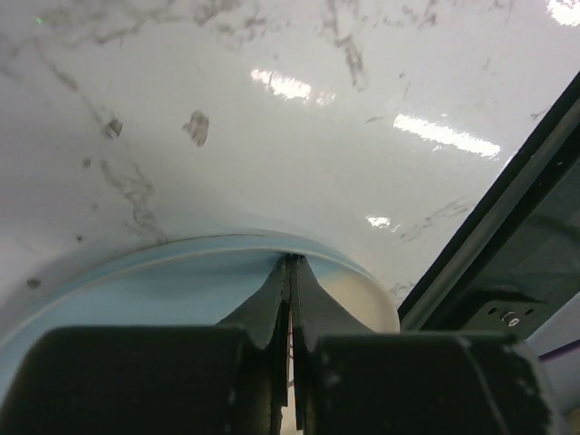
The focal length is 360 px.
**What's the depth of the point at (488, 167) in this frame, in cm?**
16.2 cm

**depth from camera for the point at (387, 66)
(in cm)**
11.8 cm

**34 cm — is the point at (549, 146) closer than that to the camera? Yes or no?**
yes

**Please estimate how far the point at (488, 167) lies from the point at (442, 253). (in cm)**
5.5 cm

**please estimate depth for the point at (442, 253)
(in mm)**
197 mm

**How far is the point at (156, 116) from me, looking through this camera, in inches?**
4.2 in

